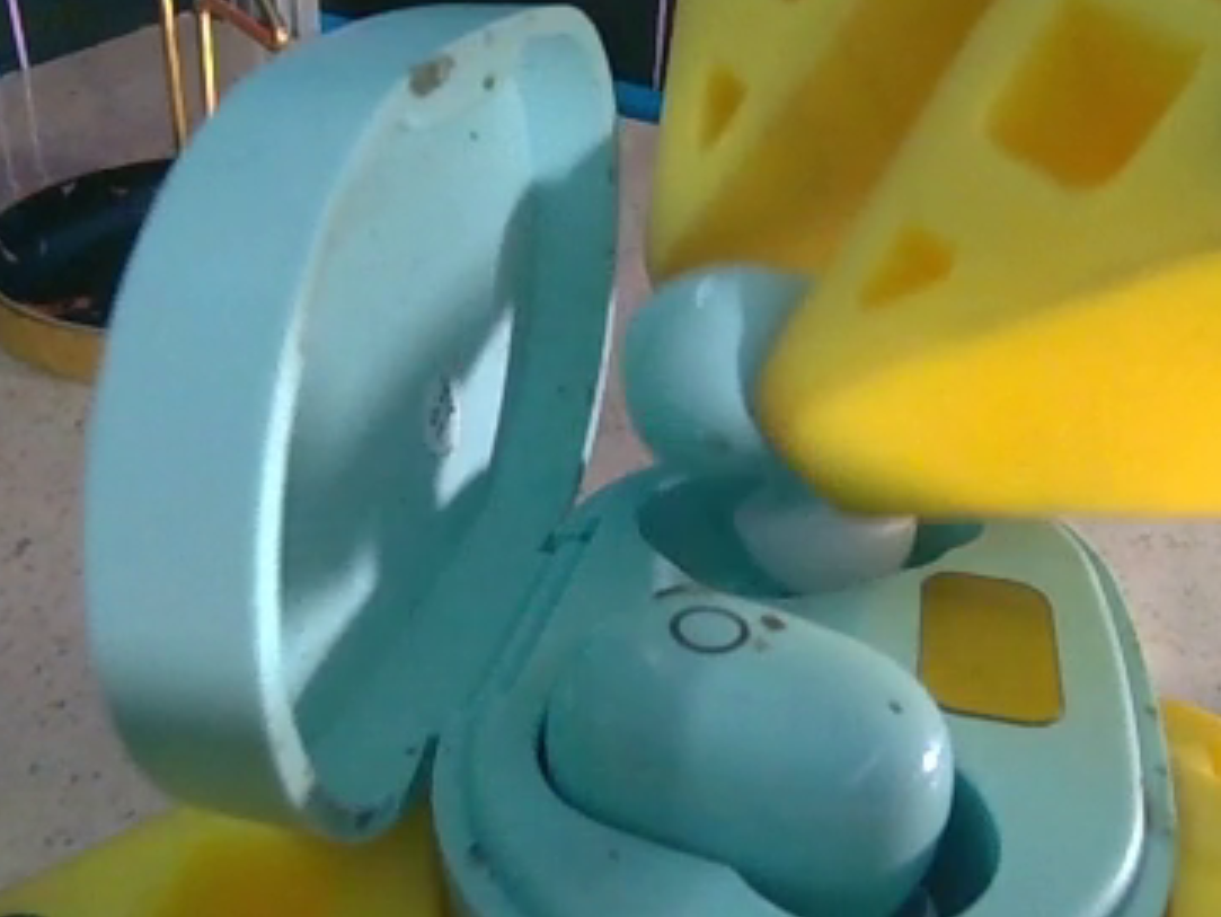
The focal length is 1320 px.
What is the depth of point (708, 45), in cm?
9.6
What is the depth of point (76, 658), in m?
0.337
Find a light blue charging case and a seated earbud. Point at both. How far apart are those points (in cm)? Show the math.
Light blue charging case: at (350, 570), depth ≈ 7.5 cm
Seated earbud: at (732, 732), depth ≈ 6.2 cm
Gap in the image plane ≈ 2.3 cm
Depth gap = 7.5 - 6.2 = 1.3 cm
Distance = √(gap in the image plane² + depth gap²) = √(2.3² + 1.3²) = 2.6 cm
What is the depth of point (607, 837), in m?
0.061
